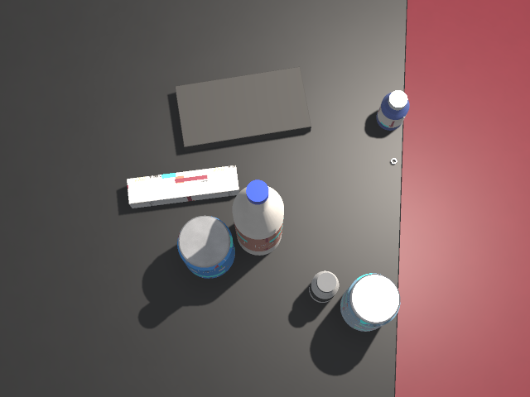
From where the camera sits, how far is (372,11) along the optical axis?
4.703ft

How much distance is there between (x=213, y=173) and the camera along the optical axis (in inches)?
52.24

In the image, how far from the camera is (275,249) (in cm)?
133.5

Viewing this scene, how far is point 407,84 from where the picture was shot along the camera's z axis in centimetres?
227.2

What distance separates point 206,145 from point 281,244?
211 mm

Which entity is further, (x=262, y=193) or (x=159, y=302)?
(x=159, y=302)

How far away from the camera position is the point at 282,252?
4.375 ft

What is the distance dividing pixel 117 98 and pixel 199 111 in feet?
0.50

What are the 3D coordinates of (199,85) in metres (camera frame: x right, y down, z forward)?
(-0.113, -0.195, 1.370)

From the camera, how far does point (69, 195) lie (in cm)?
135.6

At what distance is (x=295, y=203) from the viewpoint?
135.2cm

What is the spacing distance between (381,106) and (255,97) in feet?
0.70

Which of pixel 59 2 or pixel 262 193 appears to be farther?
pixel 59 2

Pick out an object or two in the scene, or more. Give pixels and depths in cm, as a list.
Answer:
- bottle (258, 217): 111.6 cm
- jar (370, 302): 117.6 cm

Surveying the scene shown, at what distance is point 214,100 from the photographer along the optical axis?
136.4cm

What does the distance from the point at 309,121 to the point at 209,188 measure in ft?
0.67

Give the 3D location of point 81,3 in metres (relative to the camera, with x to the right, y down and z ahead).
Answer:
(-0.331, -0.352, 1.437)
